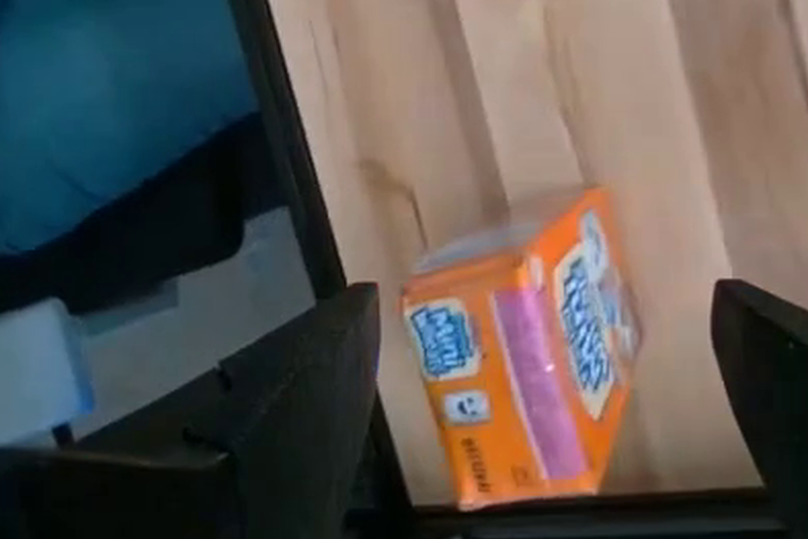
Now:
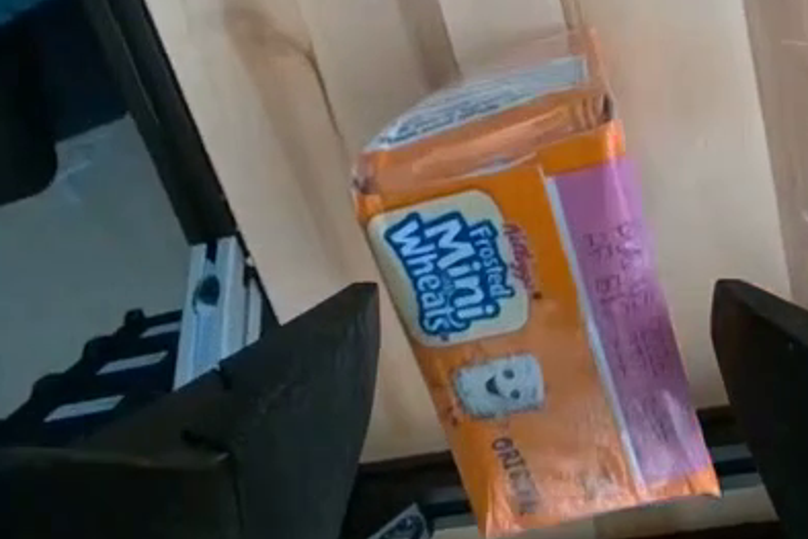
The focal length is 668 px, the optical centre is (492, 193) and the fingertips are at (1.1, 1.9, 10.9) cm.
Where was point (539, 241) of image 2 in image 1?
[485, 325]
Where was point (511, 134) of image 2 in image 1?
[477, 267]
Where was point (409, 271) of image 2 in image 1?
[421, 337]
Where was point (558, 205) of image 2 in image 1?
[495, 307]
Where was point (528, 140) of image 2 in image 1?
[484, 271]
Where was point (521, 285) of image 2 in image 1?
[476, 349]
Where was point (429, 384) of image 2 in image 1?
[430, 402]
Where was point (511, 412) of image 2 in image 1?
[472, 423]
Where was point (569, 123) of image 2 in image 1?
[505, 264]
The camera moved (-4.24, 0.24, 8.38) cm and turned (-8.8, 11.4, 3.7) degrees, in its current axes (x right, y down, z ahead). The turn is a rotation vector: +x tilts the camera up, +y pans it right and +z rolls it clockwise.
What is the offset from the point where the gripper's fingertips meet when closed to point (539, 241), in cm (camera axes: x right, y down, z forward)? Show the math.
Match in image 1: (485, 325)
Lens distortion: small
Without the rotation = (485, 325) rotated by (8.8, -11.4, -3.7) degrees = (357, 227)
Parallax in x = 357 - 539 = -182 px
Pixels from centre = 357 - 492 = -135 px
Depth = (focal length · move right - pixels from centre · move ahead) / parallax = (668 · (-4.24) - (-135) · 8.38) / (-182) = (-2832.32 - (-1131.3)) / (-182) = -1701.02 / (-182) = 9.3 cm
Right of the camera = (x - centre x) · depth / focal length = (539 - 492) · 9.3 / 668 = 0.7 cm
Down from the camera = (y - centre y) · depth / focal length = (241 - 193) · 9.3 / 668 = 0.7 cm
Offset = (right, down, depth) - fingertips = (0.7, 0.7, 9.3) - (1.1, 1.9, 10.9) = (-0.4, -1.2, -1.6) cm
Between the fingers? maybe
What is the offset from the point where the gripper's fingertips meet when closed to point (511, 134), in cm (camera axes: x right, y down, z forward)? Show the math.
Match in image 1: (477, 267)
Lens distortion: small
Without the rotation = (477, 267) rotated by (8.8, -11.4, -3.7) degrees = (344, 170)
Parallax in x = 344 - 511 = -167 px
Pixels from centre = 344 - 492 = -148 px
Depth = (focal length · move right - pixels from centre · move ahead) / parallax = (668 · (-4.24) - (-148) · 8.38) / (-167) = (-2832.32 - (-1240.24)) / (-167) = -1592.08 / (-167) = 9.5 cm
Right of the camera = (x - centre x) · depth / focal length = (511 - 492) · 9.5 / 668 = 0.3 cm
Down from the camera = (y - centre y) · depth / focal length = (134 - 193) · 9.5 / 668 = -0.8 cm
Offset = (right, down, depth) - fingertips = (0.3, -0.8, 9.5) - (1.1, 1.9, 10.9) = (-0.8, -2.7, -1.4) cm
Between the fingers? no
